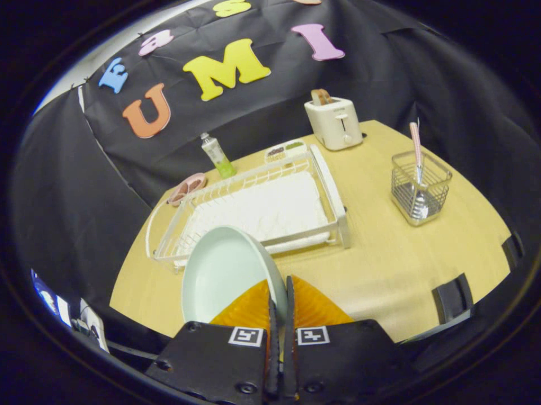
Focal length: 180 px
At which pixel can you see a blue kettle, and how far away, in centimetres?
Not in view.
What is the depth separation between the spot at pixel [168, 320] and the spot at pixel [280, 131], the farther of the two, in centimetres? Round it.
~52 cm.
